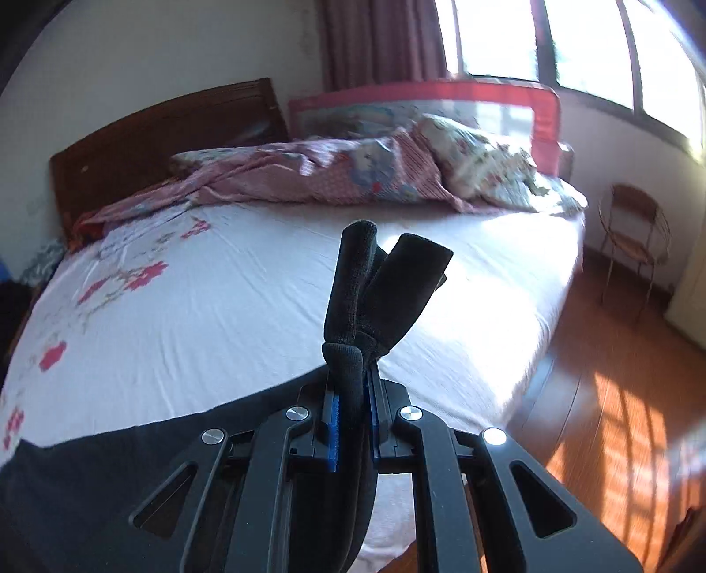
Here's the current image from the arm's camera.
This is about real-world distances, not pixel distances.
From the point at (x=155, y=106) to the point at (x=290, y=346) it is 2005 mm.
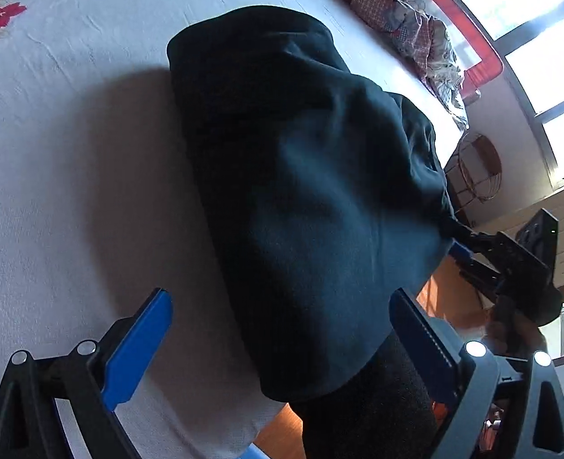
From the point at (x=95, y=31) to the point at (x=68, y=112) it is 94 mm.
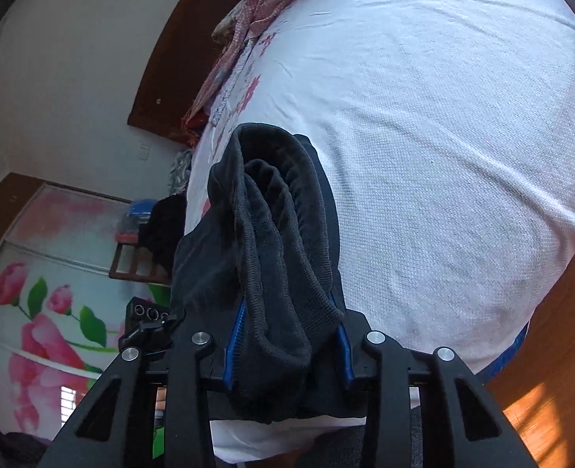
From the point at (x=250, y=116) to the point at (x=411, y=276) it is 443 mm.
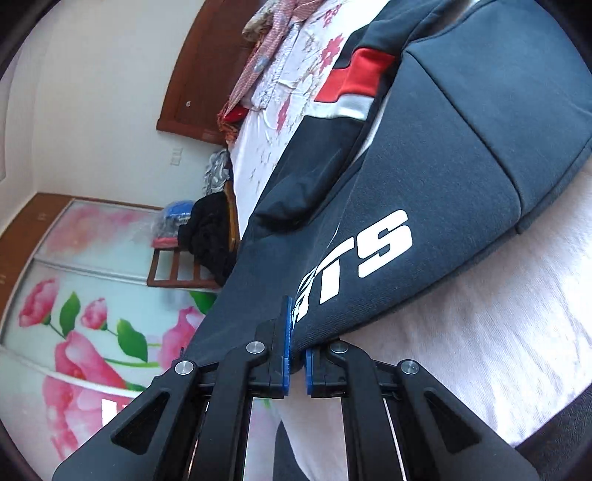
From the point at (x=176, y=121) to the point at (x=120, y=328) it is 1576 mm.
